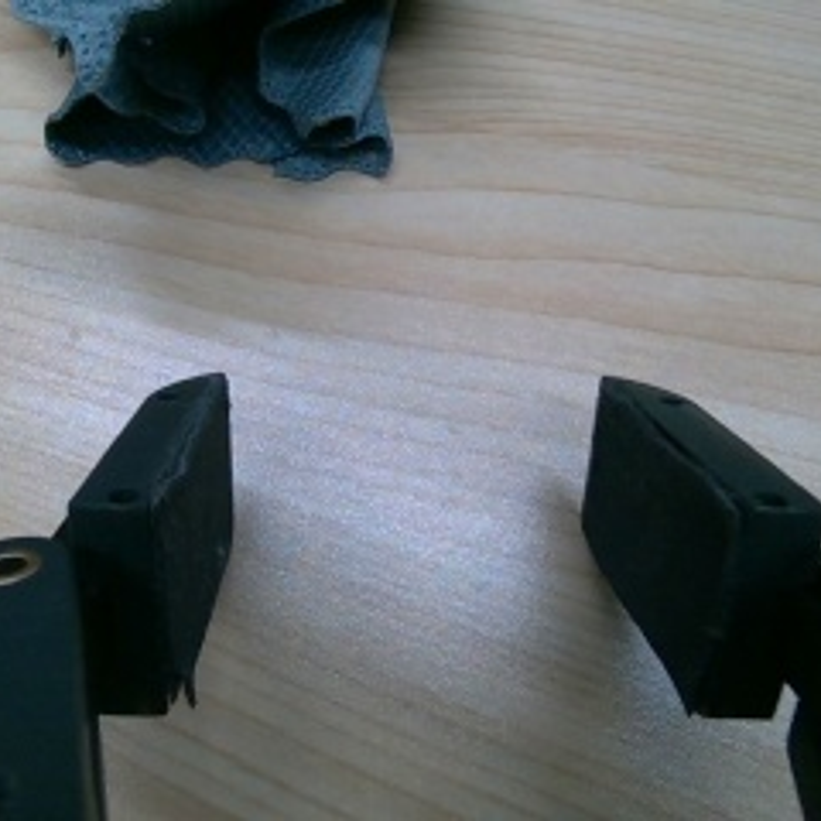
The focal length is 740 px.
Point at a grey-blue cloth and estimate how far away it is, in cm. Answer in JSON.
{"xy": [217, 80], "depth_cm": 14.9}
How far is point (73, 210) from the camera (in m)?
0.138
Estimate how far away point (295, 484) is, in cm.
11.1
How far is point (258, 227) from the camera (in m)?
0.136
